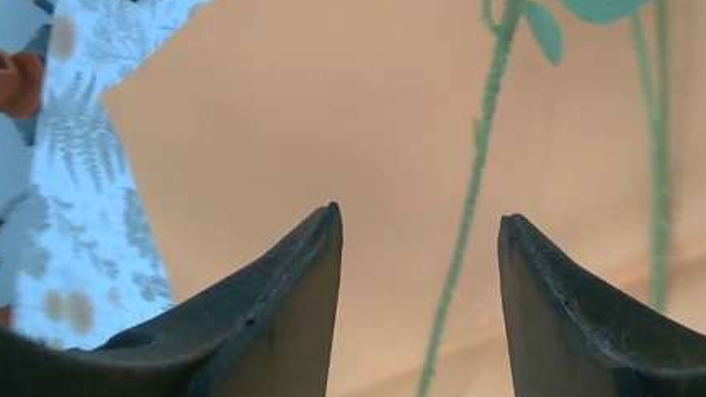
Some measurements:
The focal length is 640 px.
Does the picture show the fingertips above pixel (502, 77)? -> No
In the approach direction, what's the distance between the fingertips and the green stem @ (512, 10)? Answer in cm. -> 15.3 cm
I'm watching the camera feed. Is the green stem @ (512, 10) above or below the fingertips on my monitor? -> Above
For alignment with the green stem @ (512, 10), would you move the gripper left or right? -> Right
